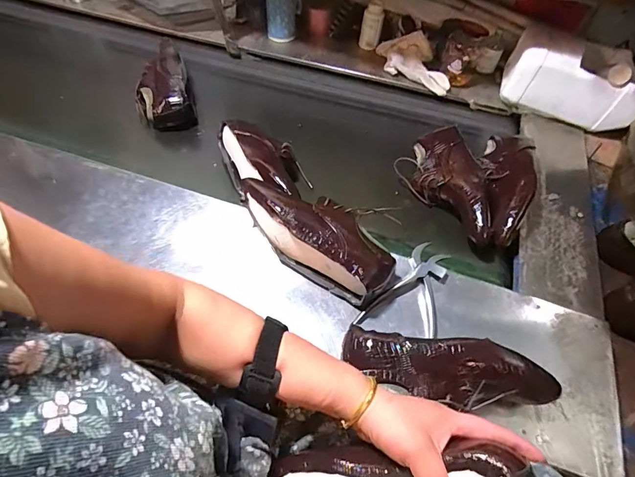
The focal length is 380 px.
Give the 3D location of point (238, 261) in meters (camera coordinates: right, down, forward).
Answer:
(-0.128, 0.037, 0.620)

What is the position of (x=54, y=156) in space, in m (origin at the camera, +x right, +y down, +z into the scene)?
(-0.476, -0.148, 0.697)

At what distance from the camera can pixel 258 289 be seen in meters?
0.595

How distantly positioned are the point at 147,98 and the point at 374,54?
565mm

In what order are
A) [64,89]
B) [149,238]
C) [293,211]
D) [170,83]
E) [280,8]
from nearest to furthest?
[293,211] → [149,238] → [170,83] → [280,8] → [64,89]

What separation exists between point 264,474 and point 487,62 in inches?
38.20

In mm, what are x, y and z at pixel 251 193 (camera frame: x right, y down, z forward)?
(-99, -68, 581)

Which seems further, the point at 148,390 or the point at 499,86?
the point at 499,86

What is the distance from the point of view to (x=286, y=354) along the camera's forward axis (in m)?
0.363

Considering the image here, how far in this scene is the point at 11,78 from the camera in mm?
1009

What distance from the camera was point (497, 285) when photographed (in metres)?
0.594

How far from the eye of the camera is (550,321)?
569 millimetres

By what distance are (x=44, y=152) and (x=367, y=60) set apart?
75.6 cm

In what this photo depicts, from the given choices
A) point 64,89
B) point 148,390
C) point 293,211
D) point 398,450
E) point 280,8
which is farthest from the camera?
point 64,89

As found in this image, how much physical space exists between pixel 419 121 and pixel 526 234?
37.0 centimetres

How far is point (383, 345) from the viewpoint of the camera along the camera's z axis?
1.531 feet

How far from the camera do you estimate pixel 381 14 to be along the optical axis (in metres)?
0.953

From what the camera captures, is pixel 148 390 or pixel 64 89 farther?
pixel 64 89

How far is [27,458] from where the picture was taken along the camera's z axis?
15.5 centimetres

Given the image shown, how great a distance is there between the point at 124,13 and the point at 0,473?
1175 millimetres

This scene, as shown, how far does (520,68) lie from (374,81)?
0.314 meters

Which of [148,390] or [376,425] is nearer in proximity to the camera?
[148,390]

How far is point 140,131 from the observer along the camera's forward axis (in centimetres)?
83.5
